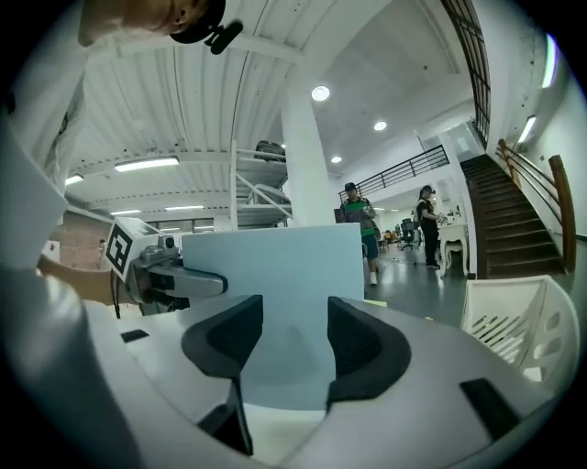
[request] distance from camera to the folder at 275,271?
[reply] 16 cm.
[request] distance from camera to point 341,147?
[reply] 617 cm.
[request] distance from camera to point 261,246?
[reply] 16 cm.
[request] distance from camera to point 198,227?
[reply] 413 cm.
